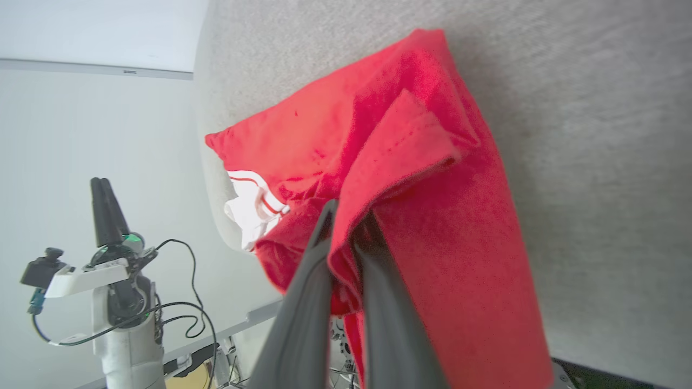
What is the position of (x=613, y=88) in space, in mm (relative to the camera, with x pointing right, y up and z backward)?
(93, 35, -86)

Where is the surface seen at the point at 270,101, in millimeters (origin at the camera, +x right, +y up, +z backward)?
(-82, 98, -287)

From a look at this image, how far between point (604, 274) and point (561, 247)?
0.68 inches

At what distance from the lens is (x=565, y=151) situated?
0.332ft

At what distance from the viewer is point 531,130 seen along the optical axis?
4.27 inches

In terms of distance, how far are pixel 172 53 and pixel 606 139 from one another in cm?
115.2

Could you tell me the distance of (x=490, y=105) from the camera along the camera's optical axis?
11.9 centimetres

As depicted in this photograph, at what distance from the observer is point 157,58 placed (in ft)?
2.975

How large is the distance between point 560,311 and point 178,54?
116.8 centimetres

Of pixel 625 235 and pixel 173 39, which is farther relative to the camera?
pixel 173 39

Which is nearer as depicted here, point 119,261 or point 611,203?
point 611,203

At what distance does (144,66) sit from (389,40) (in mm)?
1162

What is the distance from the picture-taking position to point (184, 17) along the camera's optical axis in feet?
2.389

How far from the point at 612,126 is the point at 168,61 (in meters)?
1.205

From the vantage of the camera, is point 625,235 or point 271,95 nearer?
point 625,235

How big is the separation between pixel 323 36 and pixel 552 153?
0.173 m

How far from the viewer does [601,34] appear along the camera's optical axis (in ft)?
0.280

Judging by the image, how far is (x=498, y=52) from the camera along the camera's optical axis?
11.1 cm

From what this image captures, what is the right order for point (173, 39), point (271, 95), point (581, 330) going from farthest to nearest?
point (173, 39), point (271, 95), point (581, 330)

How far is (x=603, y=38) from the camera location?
0.085 m

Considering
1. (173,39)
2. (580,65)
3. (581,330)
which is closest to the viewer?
(580,65)

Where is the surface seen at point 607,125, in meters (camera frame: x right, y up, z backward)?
(0.094, 0.024, -0.090)

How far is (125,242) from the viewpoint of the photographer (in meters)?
0.318
